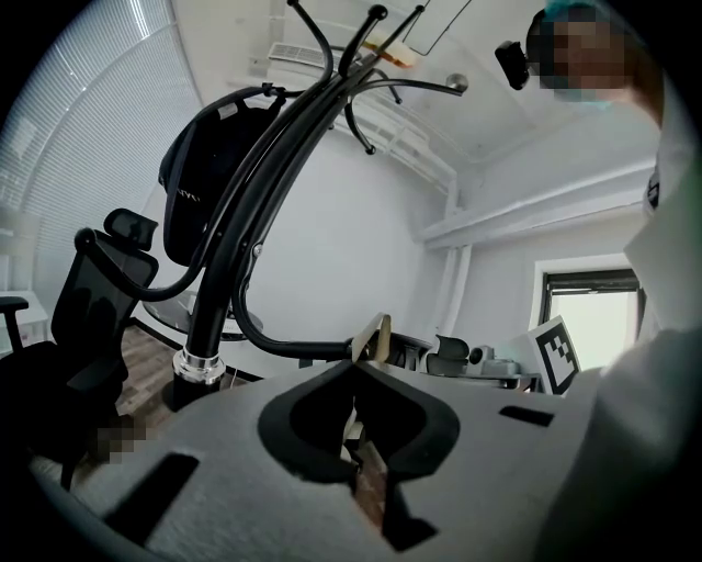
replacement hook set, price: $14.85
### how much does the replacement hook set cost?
$14.85

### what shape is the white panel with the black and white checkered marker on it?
roughly square

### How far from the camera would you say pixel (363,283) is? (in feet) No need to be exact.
5 feet

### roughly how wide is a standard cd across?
a standard cd is about 12 centimetres across.

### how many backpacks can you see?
just one

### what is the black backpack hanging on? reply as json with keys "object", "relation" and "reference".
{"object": "black backpack", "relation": "on", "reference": "coat rack"}

